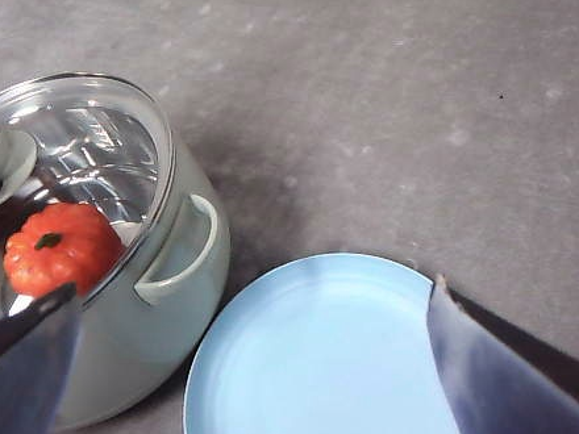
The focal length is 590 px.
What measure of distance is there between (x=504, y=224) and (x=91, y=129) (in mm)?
326

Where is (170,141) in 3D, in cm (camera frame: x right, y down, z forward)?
(-8.0, -5.1, 39.0)

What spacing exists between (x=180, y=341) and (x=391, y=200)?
0.658 ft

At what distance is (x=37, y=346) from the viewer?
0.104 m

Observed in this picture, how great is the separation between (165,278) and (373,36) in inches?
14.29

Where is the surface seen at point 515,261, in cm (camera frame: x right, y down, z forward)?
(15.8, 3.1, 43.1)

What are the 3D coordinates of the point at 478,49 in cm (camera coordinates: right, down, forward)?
(17.4, -15.6, 55.4)

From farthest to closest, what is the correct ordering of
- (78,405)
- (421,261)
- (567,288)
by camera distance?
(421,261)
(567,288)
(78,405)

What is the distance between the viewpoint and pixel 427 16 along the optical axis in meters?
0.597

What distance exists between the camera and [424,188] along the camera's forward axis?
48.3cm

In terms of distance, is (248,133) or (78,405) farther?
(248,133)

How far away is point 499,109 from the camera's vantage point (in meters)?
0.509

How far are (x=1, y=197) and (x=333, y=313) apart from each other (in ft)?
0.785

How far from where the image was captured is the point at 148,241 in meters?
0.352

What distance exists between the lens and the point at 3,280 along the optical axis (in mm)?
488

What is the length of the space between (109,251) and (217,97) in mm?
249

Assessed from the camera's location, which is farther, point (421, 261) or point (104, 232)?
point (421, 261)

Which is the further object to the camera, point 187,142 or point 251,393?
point 187,142

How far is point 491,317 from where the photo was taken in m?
0.117

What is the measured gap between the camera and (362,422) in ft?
1.289

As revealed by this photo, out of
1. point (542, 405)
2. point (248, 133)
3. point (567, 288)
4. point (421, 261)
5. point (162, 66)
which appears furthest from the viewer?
point (162, 66)

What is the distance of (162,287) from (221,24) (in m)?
0.428

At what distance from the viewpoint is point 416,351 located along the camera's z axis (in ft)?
1.342
